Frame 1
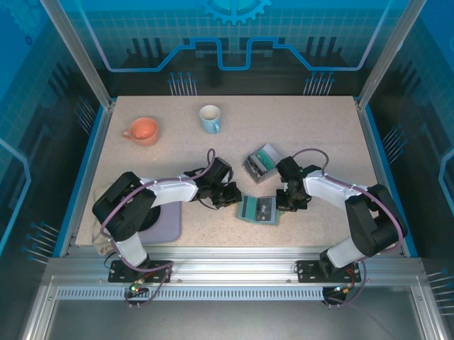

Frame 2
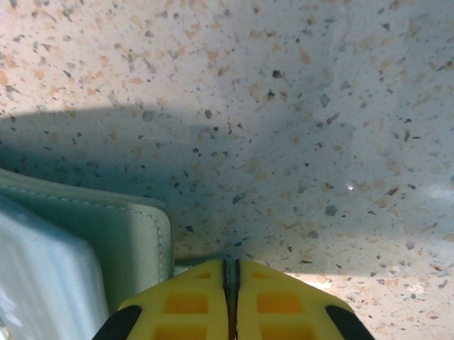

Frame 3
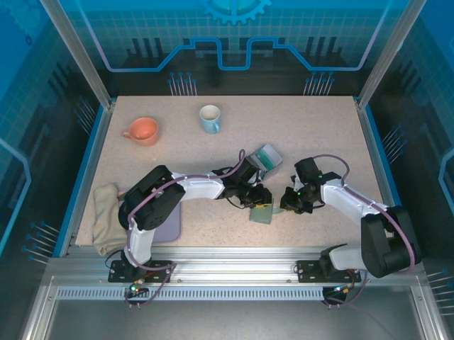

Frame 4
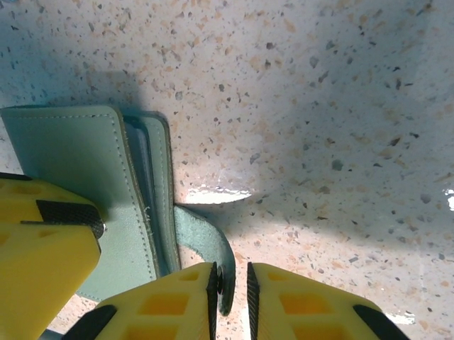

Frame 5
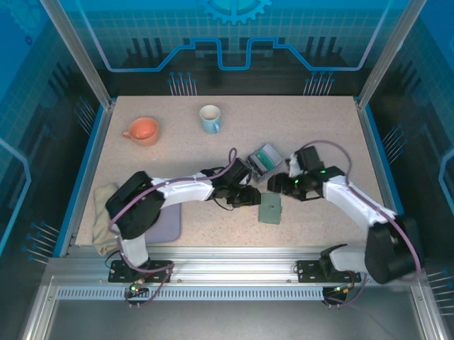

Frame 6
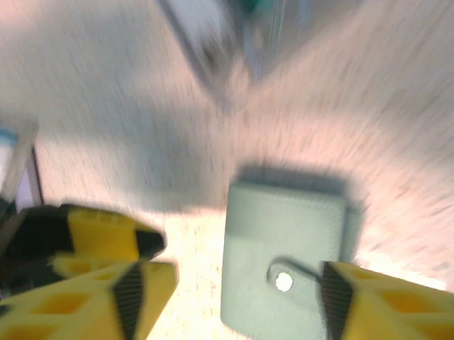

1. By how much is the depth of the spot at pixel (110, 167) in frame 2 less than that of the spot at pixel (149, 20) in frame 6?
12.5 cm.
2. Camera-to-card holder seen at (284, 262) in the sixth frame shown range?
17.3 cm.
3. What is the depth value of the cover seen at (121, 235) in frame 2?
8.8 cm.
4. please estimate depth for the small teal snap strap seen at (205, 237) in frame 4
11.9 cm.
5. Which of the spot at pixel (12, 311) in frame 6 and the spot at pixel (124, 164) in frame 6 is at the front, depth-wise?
The spot at pixel (12, 311) in frame 6.
